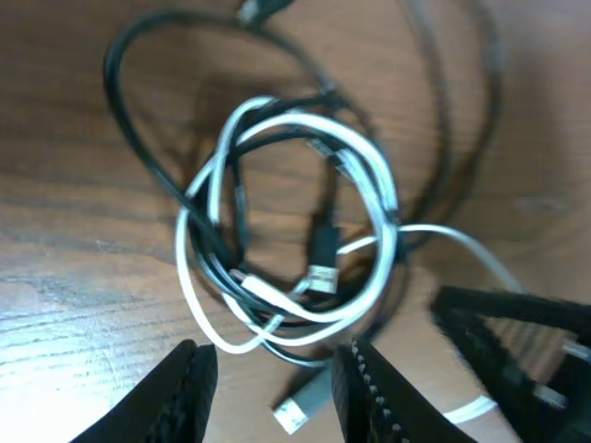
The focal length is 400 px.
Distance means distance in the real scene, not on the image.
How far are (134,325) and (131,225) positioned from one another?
0.042m

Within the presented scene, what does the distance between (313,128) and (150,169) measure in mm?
80

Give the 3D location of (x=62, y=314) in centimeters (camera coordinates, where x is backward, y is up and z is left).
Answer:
(-14.6, -3.5, 8.9)

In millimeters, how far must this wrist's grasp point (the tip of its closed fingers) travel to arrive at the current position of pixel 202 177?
94

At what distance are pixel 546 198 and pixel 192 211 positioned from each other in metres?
0.304

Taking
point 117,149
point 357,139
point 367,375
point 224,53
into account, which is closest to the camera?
point 367,375

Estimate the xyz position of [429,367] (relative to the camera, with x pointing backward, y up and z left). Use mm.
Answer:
(-275, -99, -90)

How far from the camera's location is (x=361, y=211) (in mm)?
225

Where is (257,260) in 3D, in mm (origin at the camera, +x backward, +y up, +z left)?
(-192, -19, 18)

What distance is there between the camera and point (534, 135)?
31.8 cm

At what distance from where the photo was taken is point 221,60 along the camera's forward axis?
0.562ft

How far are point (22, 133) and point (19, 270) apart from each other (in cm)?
4.8

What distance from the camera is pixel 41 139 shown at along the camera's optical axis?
0.137m

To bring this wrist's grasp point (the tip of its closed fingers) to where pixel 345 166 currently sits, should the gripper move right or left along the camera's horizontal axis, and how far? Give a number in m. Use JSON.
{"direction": "right", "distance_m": 0.031}

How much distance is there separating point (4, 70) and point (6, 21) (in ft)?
0.053

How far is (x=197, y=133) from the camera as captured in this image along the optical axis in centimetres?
16.9

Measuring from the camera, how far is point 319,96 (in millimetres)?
201

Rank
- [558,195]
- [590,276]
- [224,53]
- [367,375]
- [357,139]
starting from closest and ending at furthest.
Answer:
1. [367,375]
2. [224,53]
3. [357,139]
4. [558,195]
5. [590,276]

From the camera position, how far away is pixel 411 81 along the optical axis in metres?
0.237

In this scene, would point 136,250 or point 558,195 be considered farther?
point 558,195

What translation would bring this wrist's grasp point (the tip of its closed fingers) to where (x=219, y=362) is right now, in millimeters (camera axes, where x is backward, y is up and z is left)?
(-91, -32, 30)

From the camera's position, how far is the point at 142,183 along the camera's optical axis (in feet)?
0.519

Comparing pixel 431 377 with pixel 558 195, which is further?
pixel 558 195

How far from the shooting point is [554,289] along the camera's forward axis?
36.2 centimetres

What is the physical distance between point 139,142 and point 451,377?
262mm

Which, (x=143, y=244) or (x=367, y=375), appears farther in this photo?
(x=143, y=244)

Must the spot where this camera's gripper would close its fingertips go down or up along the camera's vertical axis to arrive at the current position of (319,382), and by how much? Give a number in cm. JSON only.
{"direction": "down", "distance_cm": 5.2}
